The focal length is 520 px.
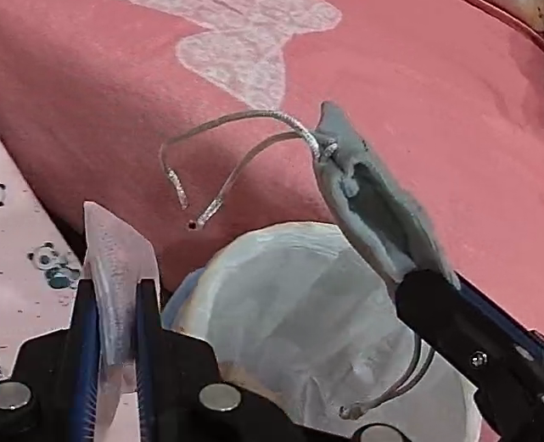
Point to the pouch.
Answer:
[380, 209]

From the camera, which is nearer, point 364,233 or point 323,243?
point 364,233

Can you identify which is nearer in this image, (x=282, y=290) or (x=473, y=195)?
(x=282, y=290)

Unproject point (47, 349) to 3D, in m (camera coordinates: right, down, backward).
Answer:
(-0.039, 0.024, -0.086)

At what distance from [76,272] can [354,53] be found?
0.391 m

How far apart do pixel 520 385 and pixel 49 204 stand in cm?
51.8

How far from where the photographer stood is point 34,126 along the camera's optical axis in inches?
18.49

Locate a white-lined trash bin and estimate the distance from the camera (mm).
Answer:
(313, 320), 487 mm

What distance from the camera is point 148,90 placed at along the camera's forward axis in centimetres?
40.8

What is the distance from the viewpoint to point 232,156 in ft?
1.366

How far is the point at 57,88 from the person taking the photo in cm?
43.0

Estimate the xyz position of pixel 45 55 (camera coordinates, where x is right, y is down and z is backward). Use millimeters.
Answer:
(-194, -145, -409)

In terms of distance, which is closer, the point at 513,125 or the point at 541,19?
the point at 513,125

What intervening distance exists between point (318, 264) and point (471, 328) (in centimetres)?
29.9

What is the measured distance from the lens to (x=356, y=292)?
1.475 ft

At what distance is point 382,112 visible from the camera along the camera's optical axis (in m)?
0.516

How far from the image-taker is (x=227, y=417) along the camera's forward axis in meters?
0.076

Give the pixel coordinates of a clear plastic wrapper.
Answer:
(116, 265)

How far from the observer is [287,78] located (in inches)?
18.77

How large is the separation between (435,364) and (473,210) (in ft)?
0.504
